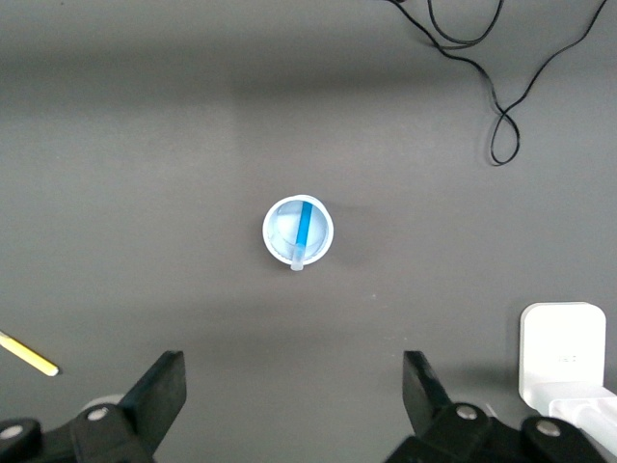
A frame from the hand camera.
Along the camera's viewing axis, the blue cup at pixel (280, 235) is 0.56 meters out.
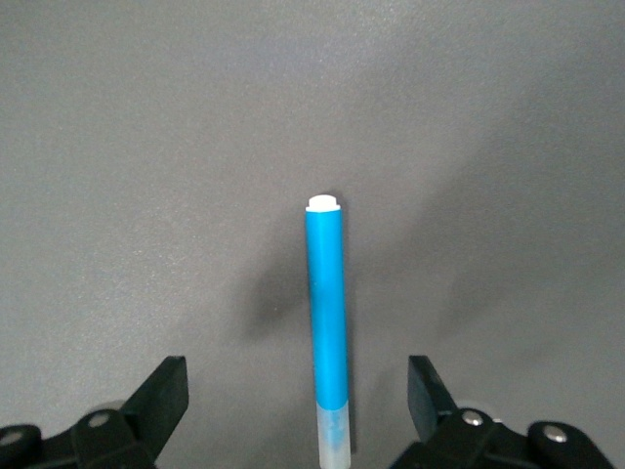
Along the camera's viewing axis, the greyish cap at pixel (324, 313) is 0.17 meters out.
